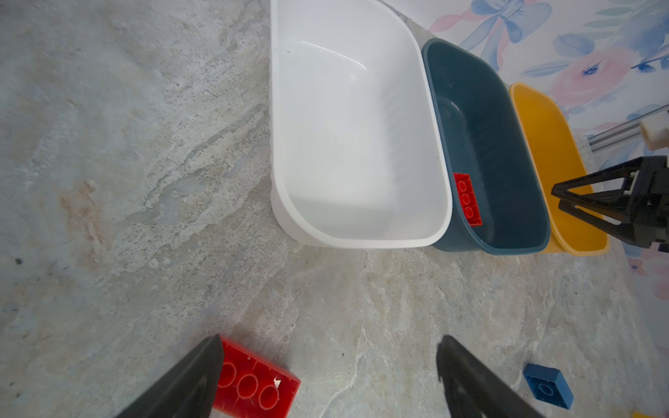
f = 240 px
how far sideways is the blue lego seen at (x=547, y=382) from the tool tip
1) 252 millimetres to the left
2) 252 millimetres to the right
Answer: 2
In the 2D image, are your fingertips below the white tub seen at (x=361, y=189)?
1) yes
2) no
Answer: 1
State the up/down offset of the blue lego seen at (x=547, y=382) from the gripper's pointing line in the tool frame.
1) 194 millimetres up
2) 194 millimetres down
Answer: 2
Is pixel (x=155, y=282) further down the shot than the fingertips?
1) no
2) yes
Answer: 1
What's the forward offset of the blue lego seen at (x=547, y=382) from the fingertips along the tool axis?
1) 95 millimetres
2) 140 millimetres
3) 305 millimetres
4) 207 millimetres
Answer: 1
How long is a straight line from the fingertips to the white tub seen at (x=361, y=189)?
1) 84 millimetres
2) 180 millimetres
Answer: 2
